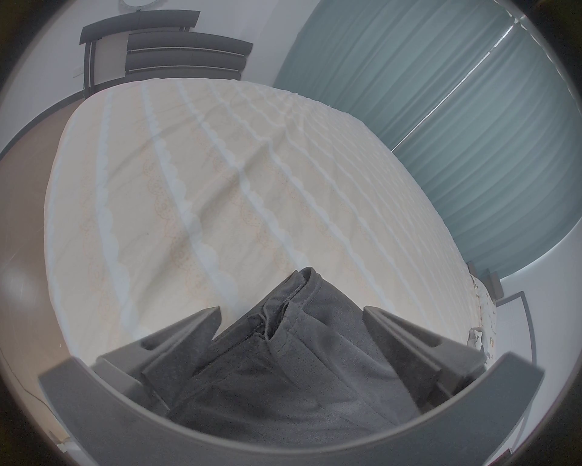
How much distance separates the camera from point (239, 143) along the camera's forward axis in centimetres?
21.1

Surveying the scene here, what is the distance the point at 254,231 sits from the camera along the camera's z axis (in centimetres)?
15.8

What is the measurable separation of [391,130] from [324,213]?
4.865 feet

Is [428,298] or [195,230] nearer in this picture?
[195,230]

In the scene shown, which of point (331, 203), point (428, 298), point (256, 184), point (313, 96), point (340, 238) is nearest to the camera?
point (256, 184)

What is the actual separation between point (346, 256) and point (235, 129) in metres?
0.26

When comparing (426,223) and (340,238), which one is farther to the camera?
(426,223)

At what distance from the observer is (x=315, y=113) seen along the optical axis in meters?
0.48

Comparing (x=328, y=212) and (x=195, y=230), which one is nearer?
(x=195, y=230)

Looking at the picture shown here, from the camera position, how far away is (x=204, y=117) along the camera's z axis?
20.6cm

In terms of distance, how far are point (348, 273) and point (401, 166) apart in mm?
991

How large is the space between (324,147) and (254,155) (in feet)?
0.68

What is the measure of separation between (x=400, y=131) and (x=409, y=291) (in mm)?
1458

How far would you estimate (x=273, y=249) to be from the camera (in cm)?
15.8

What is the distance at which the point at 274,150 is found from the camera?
237mm

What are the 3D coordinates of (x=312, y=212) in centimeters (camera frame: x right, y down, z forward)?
(2.9, -2.8, 21.1)

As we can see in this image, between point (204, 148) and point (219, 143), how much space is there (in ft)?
0.09

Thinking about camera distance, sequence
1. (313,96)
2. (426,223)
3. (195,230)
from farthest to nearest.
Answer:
(313,96) → (426,223) → (195,230)

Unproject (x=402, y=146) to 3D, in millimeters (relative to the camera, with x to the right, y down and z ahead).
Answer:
(973, -749, 1078)

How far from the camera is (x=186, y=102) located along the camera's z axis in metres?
0.20

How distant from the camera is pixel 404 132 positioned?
101.0 centimetres

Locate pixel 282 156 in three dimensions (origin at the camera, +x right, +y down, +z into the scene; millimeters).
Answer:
(-13, -125, 241)

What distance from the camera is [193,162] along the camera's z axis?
0.519 ft
